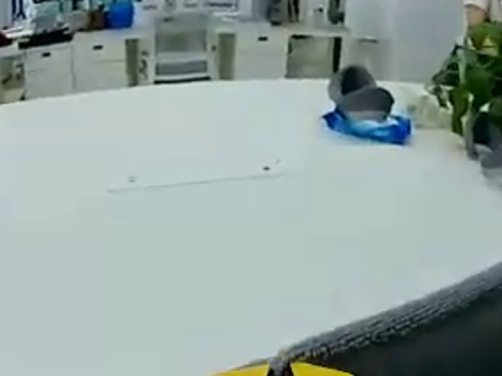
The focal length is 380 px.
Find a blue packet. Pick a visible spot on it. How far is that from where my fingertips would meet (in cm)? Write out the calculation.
Where the fingertips would meet: pixel (284, 338), depth ≈ 12.4 cm
Blue packet: pixel (395, 131), depth ≈ 70.2 cm
Forward = object depth - fingertip depth = 70.2 - 12.4 = 57.8 cm
Right of the fingertips ≈ 20.2 cm
Down from the fingertips ≈ -17.3 cm
Straight-line distance = √(forward² + right² + down²) = √(57.8² + 20.2² + (-17.3)²) = 63.6 cm
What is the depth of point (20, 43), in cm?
214.7
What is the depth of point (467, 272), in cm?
37.9
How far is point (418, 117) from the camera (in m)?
0.80
